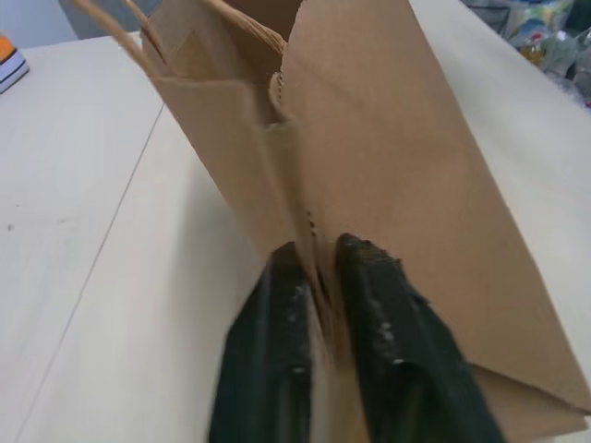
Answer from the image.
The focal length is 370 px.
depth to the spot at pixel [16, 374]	20.5 cm
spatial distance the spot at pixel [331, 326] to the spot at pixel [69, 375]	18.6 cm
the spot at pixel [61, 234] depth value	28.1 cm
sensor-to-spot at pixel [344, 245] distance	8.3 cm
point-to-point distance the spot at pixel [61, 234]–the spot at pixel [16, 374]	11.0 cm
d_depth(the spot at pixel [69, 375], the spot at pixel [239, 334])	13.3 cm
